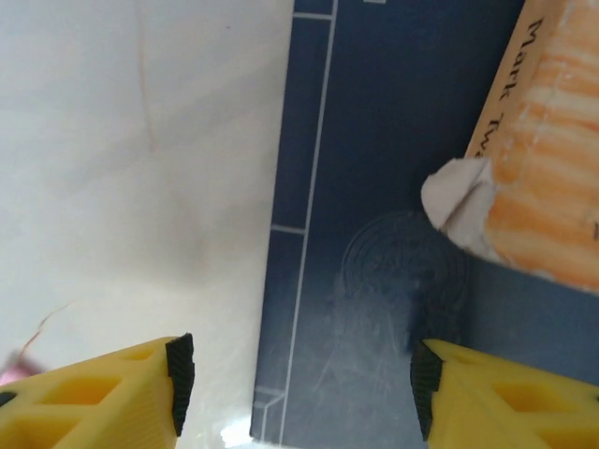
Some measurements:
Prompt: Please report the distance between the lens and pixel <66, 308>. Give it in m. Number only.
Response: 0.115

Prompt: Pixel <325, 374> or pixel <567, 191>, which one's closer?
Response: pixel <567, 191>

Prompt: Ranking pixel <412, 96> and pixel <152, 276> by distance from the camera, which comes out farther?
Response: pixel <152, 276>

Prompt: Where along the depth axis is pixel <162, 361>, counting from the camera? Give it in m. Number only.
Response: 0.077

Prompt: I want to know how far pixel <325, 374> is from pixel <567, 191>. Give it in m. Number only.
Response: 0.075

Prompt: How much is the distance from pixel <412, 96> to pixel <152, 276>? Give it in m. Number only.
Response: 0.086

